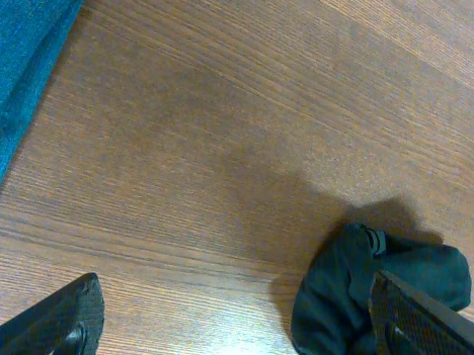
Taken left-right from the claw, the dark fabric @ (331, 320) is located 7.9 cm right.
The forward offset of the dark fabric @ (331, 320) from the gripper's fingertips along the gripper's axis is 12.3 cm.
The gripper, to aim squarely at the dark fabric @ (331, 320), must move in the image down.
